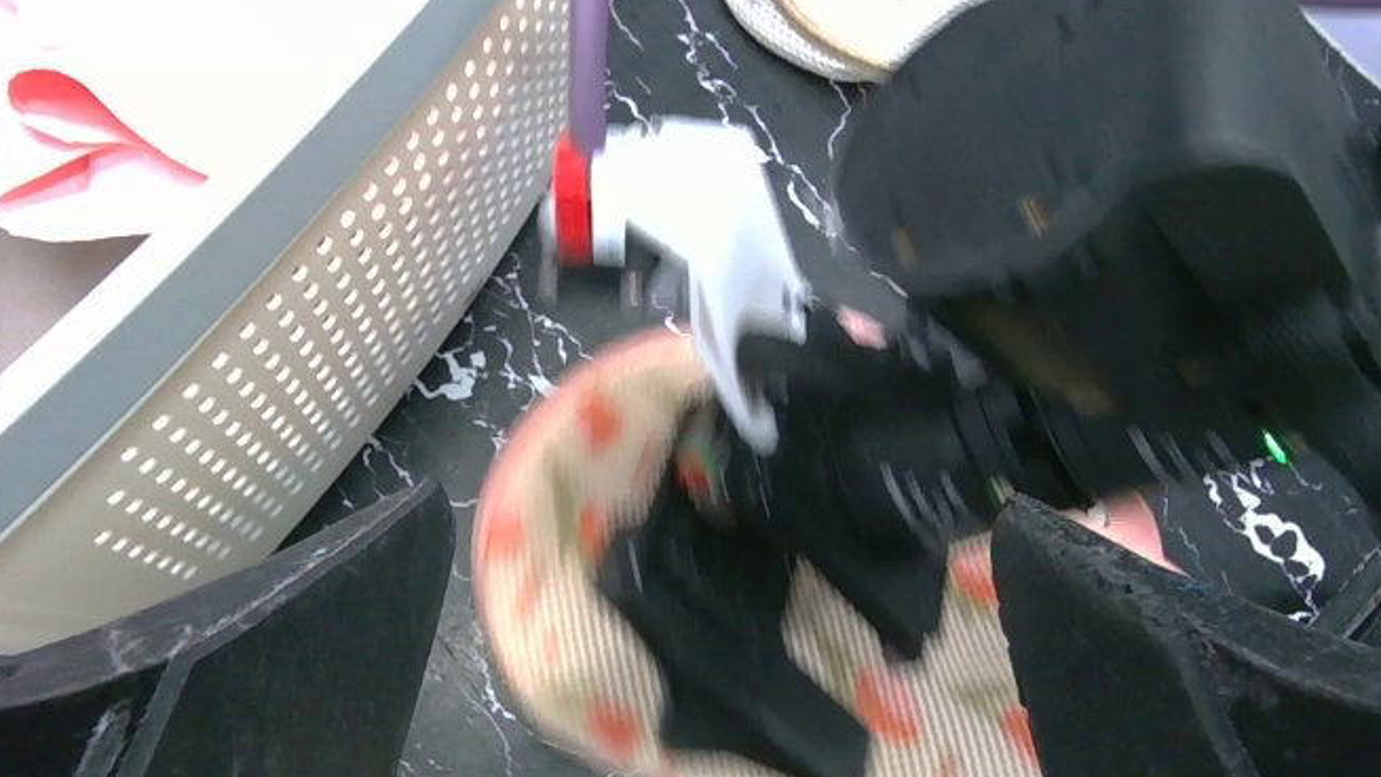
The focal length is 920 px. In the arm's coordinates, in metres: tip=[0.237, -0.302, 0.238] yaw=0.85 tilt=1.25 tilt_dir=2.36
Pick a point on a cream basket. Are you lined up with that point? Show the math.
Cream basket: at (127, 469)
Where the gripper would land if it went straight down: (678, 579)
Offset right in the image ≈ -0.133 m
Offset up in the image ≈ 0.030 m
Image right, in the arm's axes = (cos(yaw), sin(yaw)) = (cos(0.85), sin(0.85)) = (0.660, 0.751)
Image up, in the arm's axes = (-sin(yaw), cos(yaw)) = (-0.751, 0.660)
Move = offset right × image right + offset up × image up = -0.133 × (0.660, 0.751) + 0.030 × (-0.751, 0.660) = (-0.110, -0.080) m
New position = tip + move = (0.237, -0.302) + (-0.110, -0.080) = (0.127, -0.382) m
Distance to move = √((-0.110)² + (-0.080)²) = 0.136 m
Lined up (within 0.02 m)? 0.136 ≥ 0.02, so no
